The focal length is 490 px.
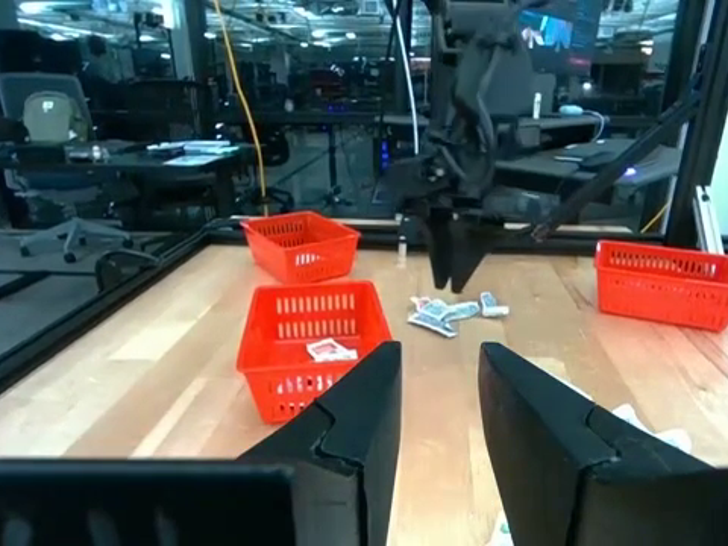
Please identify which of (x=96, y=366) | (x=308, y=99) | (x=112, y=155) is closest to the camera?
(x=96, y=366)

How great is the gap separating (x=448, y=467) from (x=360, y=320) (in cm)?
18.6

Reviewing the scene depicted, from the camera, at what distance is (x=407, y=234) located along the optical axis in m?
0.746

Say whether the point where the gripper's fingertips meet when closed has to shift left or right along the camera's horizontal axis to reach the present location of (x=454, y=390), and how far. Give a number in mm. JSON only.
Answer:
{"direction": "right", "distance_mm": 58}

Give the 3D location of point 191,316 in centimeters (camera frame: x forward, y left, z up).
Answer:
(55.4, 18.8, -4.8)

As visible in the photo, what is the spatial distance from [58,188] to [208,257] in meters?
2.354

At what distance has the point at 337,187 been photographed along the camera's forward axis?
11.473 feet

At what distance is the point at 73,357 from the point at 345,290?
0.260 meters

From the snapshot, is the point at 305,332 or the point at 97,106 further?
the point at 97,106

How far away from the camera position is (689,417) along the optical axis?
363 mm

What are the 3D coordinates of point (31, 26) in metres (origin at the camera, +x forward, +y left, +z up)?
(3.573, 2.307, 1.714)

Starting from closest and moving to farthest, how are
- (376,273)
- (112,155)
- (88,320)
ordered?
(88,320), (376,273), (112,155)

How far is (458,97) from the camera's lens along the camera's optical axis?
420 mm

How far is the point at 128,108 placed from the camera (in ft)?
11.256

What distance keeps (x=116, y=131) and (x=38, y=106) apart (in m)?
0.510

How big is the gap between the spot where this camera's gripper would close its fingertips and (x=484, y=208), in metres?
0.357

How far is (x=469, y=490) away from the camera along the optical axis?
12.04 inches

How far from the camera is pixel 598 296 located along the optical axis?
1.746 ft

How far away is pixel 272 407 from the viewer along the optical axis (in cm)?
36.1

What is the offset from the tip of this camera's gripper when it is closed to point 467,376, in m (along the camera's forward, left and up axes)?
(0.319, -0.074, -0.071)

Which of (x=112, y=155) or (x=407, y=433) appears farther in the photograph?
(x=112, y=155)

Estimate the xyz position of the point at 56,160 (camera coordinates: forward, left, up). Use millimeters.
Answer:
(2089, 1251, 462)

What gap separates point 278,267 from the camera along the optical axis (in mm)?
637

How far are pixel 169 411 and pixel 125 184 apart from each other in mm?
2346

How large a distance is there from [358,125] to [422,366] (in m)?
3.130

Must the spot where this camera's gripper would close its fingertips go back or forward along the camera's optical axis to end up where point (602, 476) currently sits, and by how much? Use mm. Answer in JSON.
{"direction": "back", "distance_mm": 55}

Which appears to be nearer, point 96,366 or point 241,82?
point 96,366
